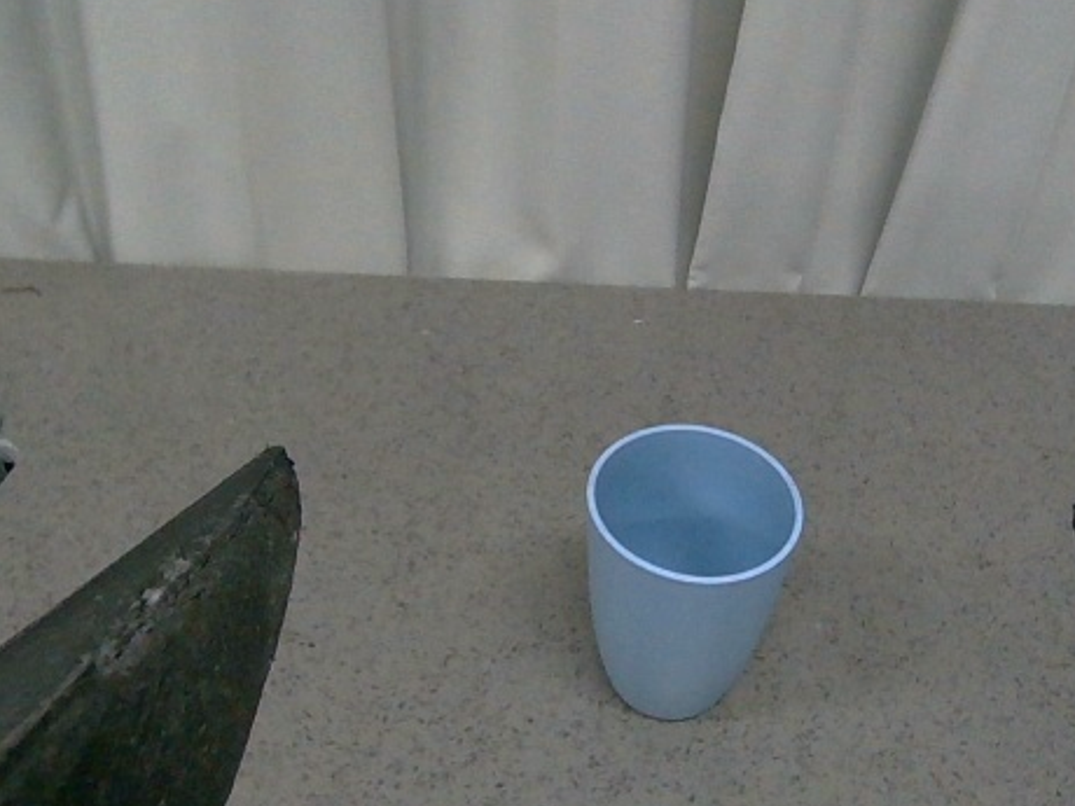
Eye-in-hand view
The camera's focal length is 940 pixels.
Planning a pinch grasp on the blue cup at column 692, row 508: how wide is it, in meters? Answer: 0.070
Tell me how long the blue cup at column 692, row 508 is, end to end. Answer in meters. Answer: 0.114
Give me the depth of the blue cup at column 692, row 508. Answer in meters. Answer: 0.391
